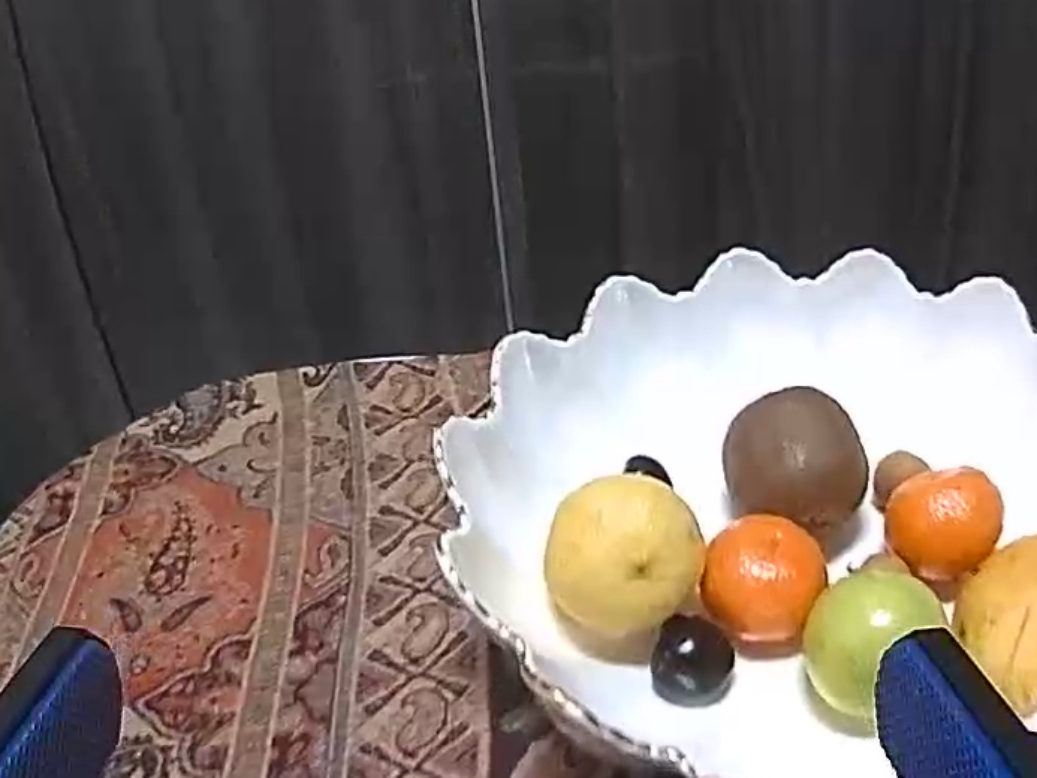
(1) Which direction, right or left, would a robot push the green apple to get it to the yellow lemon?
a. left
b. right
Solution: a.
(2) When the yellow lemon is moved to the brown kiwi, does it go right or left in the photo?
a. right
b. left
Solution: a.
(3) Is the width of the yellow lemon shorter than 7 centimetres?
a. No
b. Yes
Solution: b.
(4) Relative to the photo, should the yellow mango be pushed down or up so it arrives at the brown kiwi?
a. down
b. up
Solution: b.
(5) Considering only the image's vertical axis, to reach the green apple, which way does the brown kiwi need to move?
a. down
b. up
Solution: a.
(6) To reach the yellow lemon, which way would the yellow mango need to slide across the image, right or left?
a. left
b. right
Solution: a.
